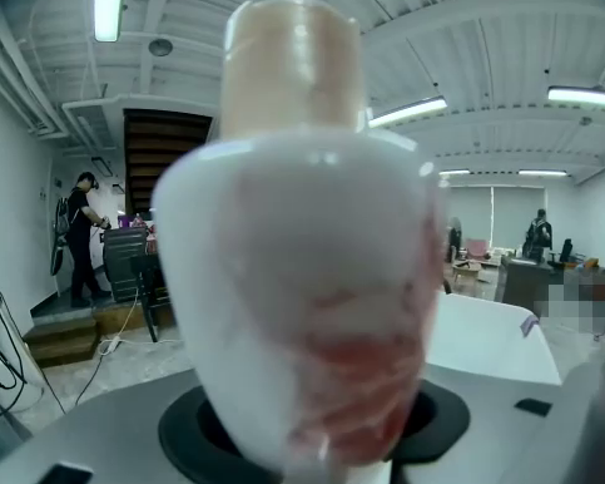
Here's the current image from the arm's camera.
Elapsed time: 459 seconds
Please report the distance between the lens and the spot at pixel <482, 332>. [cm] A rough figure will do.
84 cm

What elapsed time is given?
The elapsed time given is 459 seconds.

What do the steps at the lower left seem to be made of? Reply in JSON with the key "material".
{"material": "wood"}

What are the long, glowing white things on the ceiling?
Ceiling lights

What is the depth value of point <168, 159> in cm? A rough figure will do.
271 cm

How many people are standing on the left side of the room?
Just one

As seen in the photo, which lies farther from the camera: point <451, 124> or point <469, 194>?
point <469, 194>

